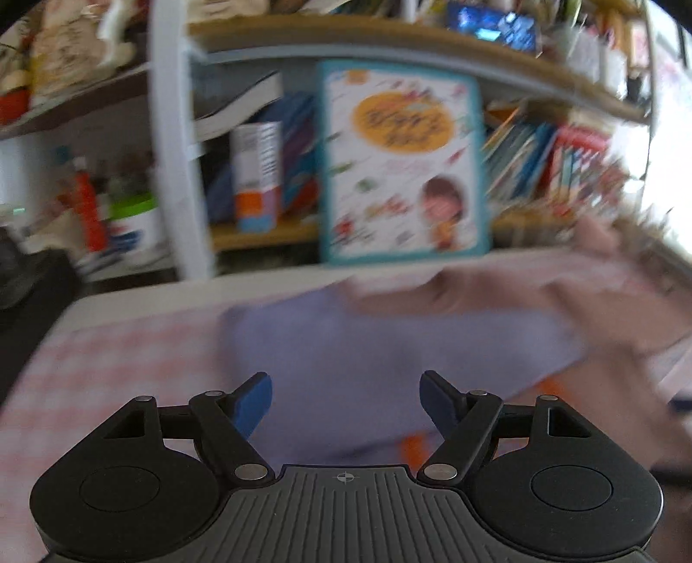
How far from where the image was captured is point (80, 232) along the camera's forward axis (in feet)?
1.348

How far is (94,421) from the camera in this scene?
17.6cm

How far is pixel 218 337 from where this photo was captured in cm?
27.3

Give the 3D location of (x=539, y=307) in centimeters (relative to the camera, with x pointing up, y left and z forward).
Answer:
(-1.0, -19.4, 28.5)

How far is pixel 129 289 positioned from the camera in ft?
1.201

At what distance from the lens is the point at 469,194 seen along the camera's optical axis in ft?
1.390

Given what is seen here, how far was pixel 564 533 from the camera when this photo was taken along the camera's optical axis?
0.035m

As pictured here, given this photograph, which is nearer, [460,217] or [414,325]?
[414,325]

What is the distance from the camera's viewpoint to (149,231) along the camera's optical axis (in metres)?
0.415

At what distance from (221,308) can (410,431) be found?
0.747 ft

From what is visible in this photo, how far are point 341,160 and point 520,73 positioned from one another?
1.357 feet

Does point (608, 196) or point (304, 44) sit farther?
point (608, 196)

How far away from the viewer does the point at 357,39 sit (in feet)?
1.184

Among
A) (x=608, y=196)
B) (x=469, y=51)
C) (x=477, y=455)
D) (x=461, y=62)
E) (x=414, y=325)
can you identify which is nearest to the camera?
(x=477, y=455)

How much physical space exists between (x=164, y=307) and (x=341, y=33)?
0.423 m

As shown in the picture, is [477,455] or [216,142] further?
[216,142]

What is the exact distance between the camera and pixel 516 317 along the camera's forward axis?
269 mm

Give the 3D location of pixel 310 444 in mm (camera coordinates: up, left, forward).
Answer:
(-84, 21, 171)

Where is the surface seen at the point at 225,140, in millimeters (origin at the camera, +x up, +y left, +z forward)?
(216, 167, 383)

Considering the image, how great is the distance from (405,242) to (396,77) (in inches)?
9.39

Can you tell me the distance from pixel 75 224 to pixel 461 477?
0.623 metres

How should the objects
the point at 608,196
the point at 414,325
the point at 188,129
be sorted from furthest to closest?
the point at 608,196 → the point at 188,129 → the point at 414,325

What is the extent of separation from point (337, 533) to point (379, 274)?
340mm
